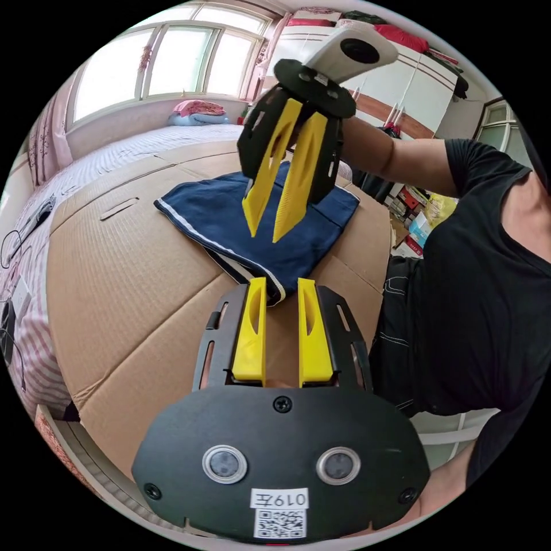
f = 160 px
The spot at (387, 365) closer than 20 cm to the lens? (Y/N)
N
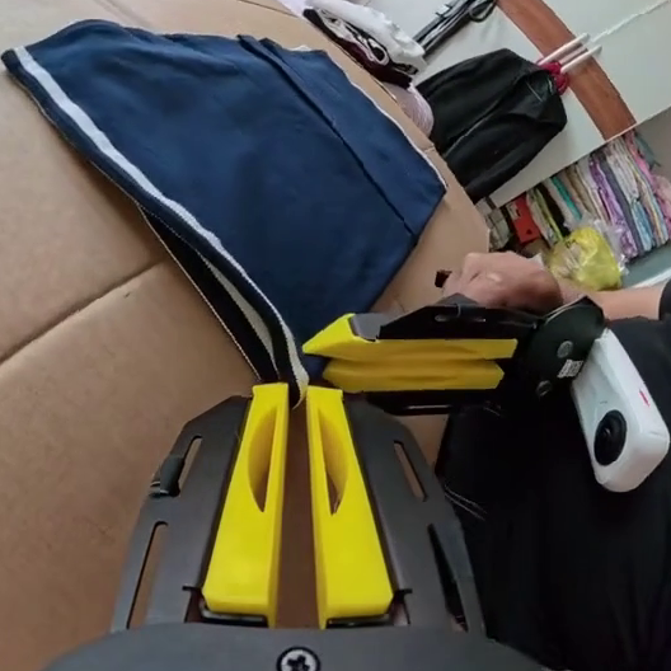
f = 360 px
The spot at (347, 193) closer than 130 cm to the lens? (Y/N)
Y
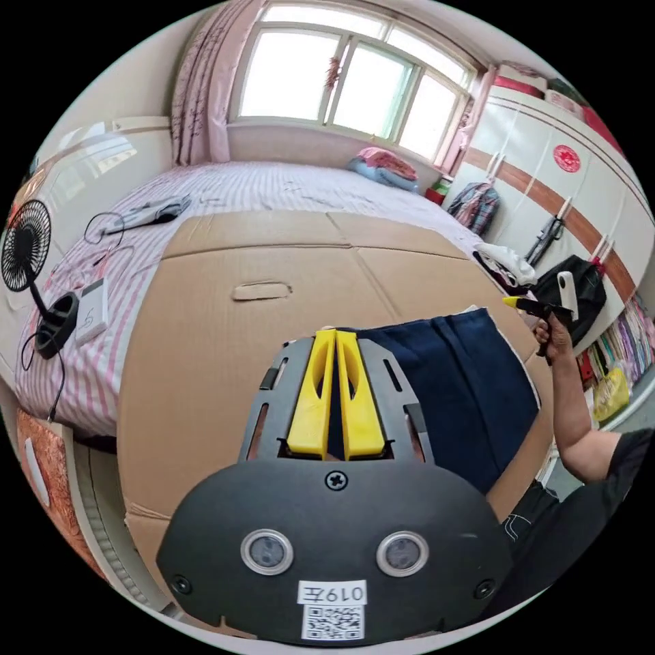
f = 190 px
The spot at (426, 202) closer than 150 cm to the lens? (Y/N)
N
